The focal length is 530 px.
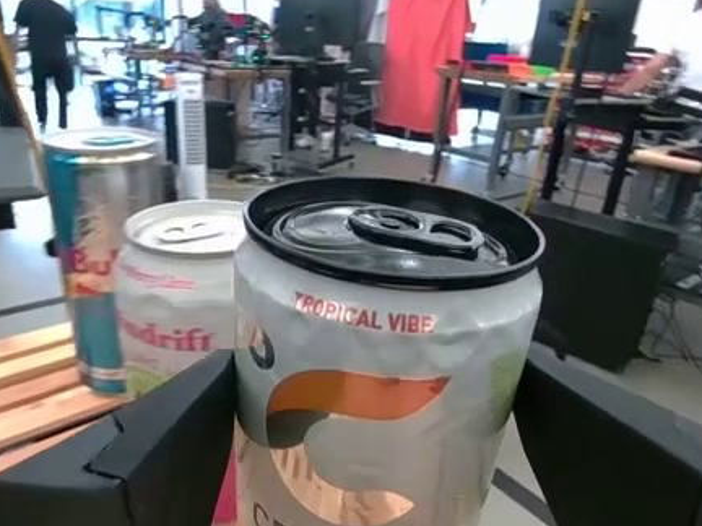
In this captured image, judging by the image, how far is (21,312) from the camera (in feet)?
7.06

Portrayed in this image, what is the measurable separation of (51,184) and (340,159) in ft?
15.20

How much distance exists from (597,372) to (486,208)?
2346mm

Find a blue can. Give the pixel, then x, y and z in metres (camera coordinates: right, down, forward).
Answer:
(93, 260), at (-0.124, -0.001, 0.249)

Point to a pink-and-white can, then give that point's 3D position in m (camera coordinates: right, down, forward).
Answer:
[176, 291], at (-0.056, 0.009, 0.168)

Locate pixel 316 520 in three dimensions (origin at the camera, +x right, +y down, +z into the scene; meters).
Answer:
(-0.006, 0.048, 0.096)

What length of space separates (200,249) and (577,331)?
91.79 inches

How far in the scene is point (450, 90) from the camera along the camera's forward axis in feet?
14.01

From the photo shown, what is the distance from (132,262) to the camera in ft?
0.57

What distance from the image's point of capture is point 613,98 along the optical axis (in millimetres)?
2624

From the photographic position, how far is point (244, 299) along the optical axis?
93 mm

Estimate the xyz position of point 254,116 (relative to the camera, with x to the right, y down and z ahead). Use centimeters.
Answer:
(-92.7, -140.4, 504.3)

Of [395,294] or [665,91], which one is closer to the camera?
[395,294]

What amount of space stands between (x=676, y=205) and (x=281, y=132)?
331.0 centimetres

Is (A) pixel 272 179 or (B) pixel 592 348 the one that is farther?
(A) pixel 272 179

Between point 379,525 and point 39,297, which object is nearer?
point 379,525

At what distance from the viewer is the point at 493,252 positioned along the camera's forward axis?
0.10m

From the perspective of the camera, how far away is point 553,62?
2767 mm

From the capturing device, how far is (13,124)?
1.00 metres
